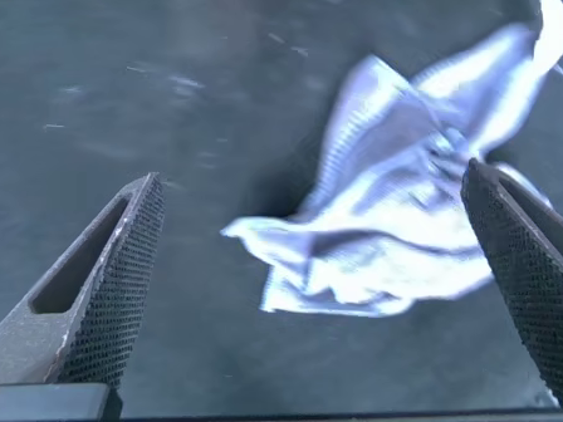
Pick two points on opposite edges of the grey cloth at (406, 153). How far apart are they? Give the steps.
Real size ≈ 13.7 cm
Edge pixels: (369, 58), (461, 293)
Size in pixels = √((461 - 369)² + (293 - 58)²) = 252 px
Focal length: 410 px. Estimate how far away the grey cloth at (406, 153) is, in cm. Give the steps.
Distance = focal length · real size / size in pixels = 410 · 13.7 / 252 = 22.3 cm
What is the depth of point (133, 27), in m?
0.20
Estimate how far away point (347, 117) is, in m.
0.21
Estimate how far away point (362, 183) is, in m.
0.20
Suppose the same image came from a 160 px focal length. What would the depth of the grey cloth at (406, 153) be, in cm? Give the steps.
Distance = focal length · real size / size in pixels = 160 · 13.7 / 252 = 8.7 cm
